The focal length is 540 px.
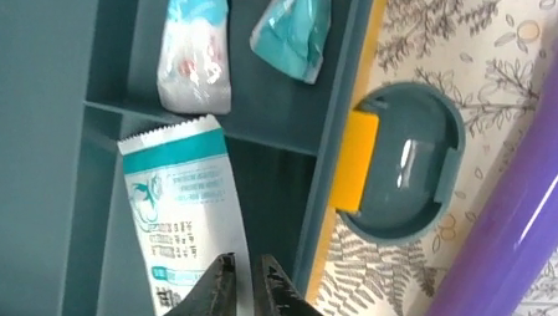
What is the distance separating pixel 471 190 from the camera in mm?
263

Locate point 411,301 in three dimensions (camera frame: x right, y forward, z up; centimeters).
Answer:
(6.8, 27.4, -7.4)

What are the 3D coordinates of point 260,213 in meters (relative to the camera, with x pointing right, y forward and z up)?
(-0.006, 0.171, -0.018)

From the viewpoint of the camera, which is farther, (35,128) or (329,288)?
(329,288)

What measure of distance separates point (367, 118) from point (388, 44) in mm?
130

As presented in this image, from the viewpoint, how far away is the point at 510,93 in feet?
0.839

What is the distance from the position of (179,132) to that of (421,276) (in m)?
0.168

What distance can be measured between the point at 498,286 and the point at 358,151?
12.9 cm

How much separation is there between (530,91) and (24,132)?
0.217 metres

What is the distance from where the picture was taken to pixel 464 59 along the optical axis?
10.17 inches

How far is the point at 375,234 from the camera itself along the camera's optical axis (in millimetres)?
158

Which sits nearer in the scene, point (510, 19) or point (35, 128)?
point (35, 128)

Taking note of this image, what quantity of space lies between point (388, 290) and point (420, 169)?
134 millimetres

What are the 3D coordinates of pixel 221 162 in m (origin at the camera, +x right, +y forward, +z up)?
(-0.016, 0.149, -0.001)

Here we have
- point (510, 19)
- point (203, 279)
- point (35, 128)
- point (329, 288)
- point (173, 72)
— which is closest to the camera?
point (203, 279)

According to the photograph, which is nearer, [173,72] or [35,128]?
[173,72]

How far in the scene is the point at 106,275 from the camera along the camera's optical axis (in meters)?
0.190

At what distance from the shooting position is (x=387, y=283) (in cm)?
27.6

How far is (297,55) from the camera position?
0.161 metres

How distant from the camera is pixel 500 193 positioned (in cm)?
23.7

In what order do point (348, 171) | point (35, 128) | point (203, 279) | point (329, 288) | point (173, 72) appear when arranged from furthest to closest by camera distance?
point (329, 288) > point (35, 128) > point (173, 72) > point (348, 171) > point (203, 279)

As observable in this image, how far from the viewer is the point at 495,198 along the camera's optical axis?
0.783ft

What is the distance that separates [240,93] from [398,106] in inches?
1.95
